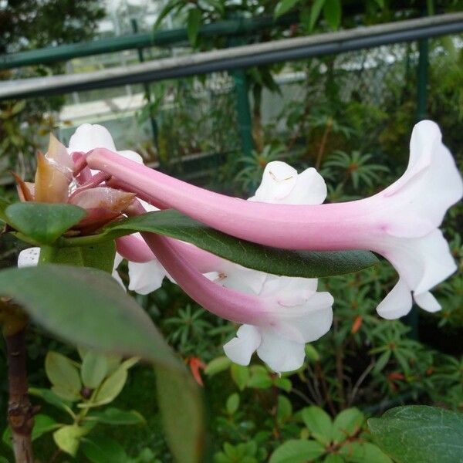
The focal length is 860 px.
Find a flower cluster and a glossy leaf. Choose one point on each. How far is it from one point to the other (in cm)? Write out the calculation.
Flower cluster: at (268, 225), depth ≈ 20.9 cm
Glossy leaf: at (244, 248), depth ≈ 21.0 cm
Difference in the image plane ≈ 0.8 cm
Depth difference = 21.0 − 20.9 = 0.1 cm
Total distance = √(difference in the image plane² + depth difference²) = √(0.8² + 0.1²) = 0.8 cm
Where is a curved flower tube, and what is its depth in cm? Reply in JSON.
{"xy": [255, 312], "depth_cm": 22.9}
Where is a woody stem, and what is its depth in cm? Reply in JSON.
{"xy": [18, 398], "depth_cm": 20.9}
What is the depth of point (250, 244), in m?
0.212
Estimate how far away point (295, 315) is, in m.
0.229
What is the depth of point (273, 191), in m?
0.237
